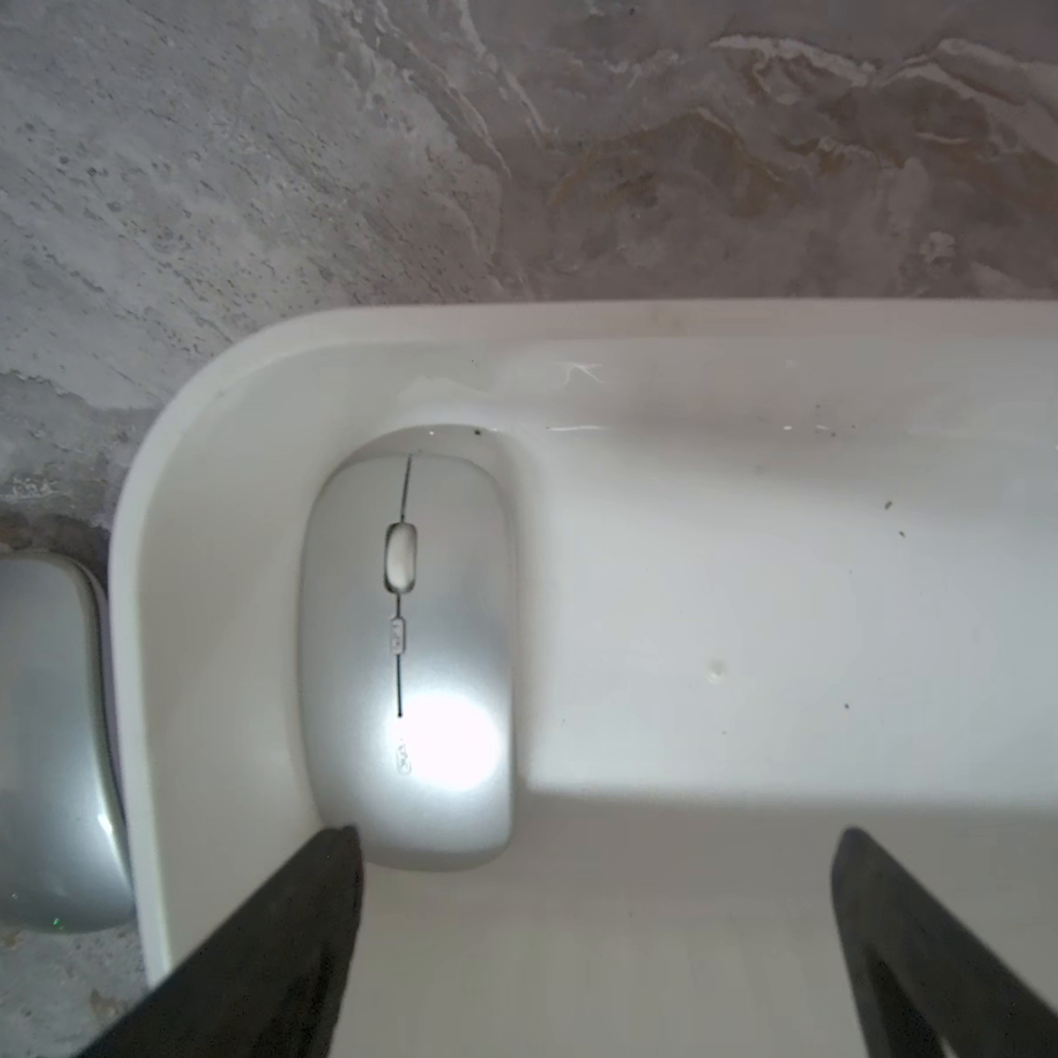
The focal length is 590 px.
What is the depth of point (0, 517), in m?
0.179
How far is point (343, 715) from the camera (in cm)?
15.2
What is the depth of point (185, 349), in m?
0.171
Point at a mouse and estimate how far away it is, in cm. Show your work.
Pixel: (404, 633)
Edge pixels: (403, 867), (408, 455)
Apparent size = √((408 - 403)² + (867 - 455)²) = 412 px
True size ≈ 10.7 cm
Depth = focal length · true size / apparent size = 590 · 10.7 / 412 = 15.3 cm
